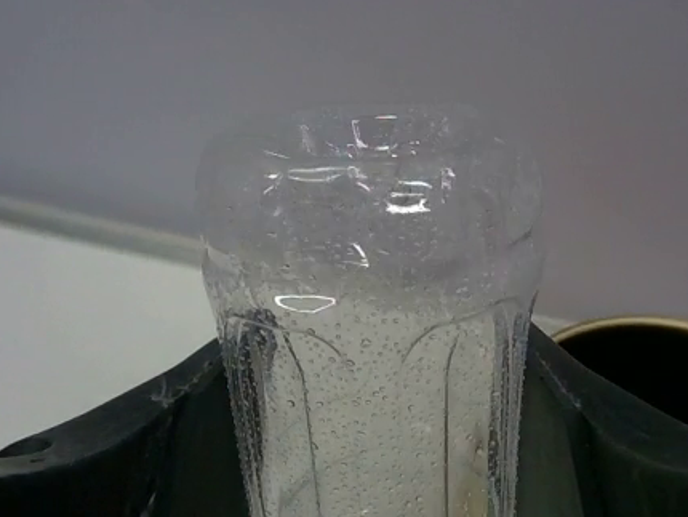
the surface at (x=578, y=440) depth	7.9 centimeters.
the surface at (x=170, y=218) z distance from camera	74.0 centimeters.
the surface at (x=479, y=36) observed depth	47.8 centimeters.
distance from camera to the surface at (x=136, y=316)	71.1 centimeters.
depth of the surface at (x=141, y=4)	54.7 centimeters.
